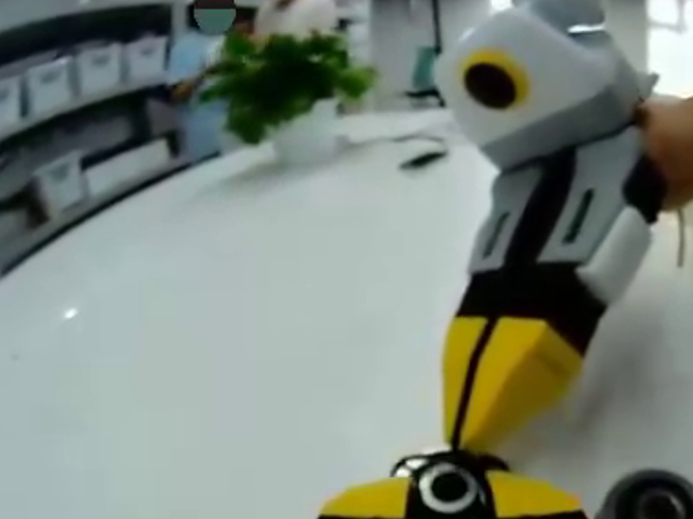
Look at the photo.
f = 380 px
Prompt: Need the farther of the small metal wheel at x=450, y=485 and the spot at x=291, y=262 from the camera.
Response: the spot at x=291, y=262

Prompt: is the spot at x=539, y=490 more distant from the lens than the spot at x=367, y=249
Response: no

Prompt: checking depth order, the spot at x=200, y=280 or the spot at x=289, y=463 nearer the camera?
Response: the spot at x=289, y=463

